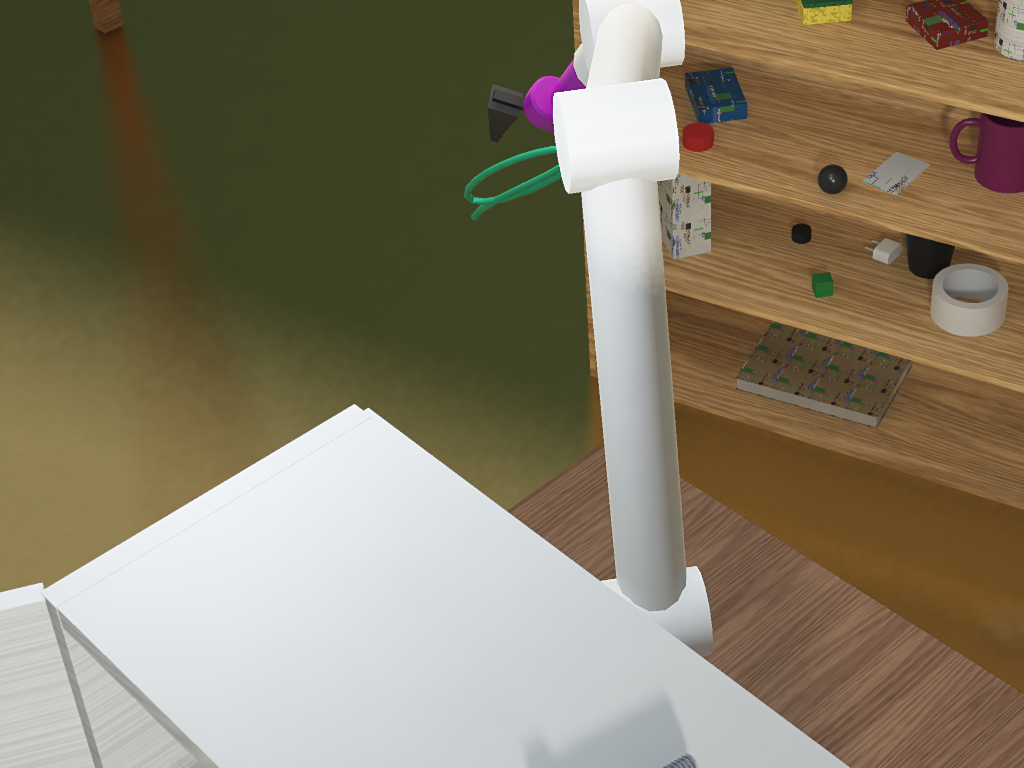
The camera is separated from the surface at column 601, row 570 by 185 centimeters.
Of the two, the surface at column 537, row 541 and the surface at column 761, row 290, the one nearest the camera is the surface at column 537, row 541.
Relative to the camera, the surface at column 727, row 125 sits at a depth of 287 centimeters.
The distance between the camera and the surface at column 262, row 435 comes out to 308 centimeters.
The distance of the surface at column 262, row 435 from the surface at column 761, row 290 is about 77 centimeters.
The surface at column 604, row 295 and the surface at column 648, row 426 are 10 centimeters apart.
Seen from the camera, the surface at column 648, row 426 lies at a depth of 147 centimeters.
The surface at column 604, row 295 has a depth from the camera of 143 centimeters.
